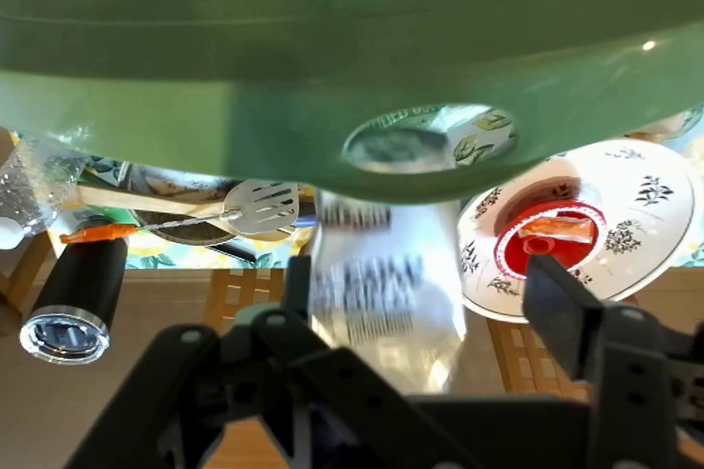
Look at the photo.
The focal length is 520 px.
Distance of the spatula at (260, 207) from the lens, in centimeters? 60.5
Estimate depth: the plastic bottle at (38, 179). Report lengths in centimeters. 50.4
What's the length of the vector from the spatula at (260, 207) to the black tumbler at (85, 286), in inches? 8.9
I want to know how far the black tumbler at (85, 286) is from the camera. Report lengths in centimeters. 60.6
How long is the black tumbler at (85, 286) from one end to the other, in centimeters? 14.6
